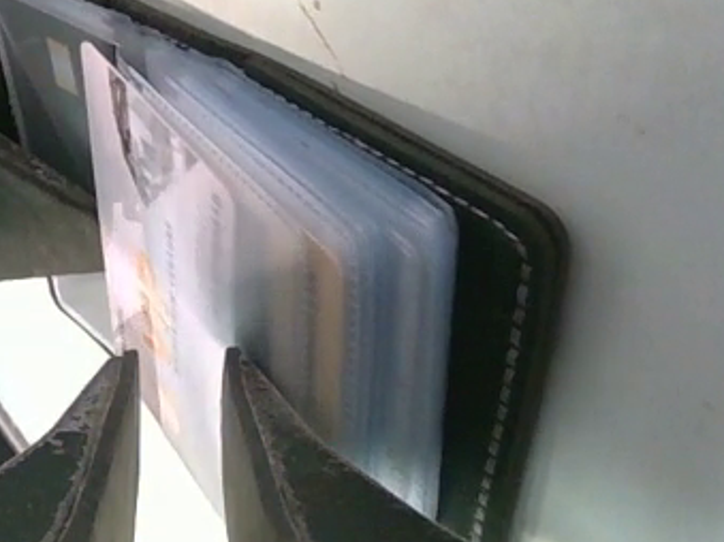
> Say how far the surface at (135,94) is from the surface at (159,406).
7.4 cm.
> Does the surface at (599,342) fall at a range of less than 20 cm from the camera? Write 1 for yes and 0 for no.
1
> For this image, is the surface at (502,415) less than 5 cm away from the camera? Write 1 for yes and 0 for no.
0
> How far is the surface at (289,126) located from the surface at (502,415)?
4.7 cm.
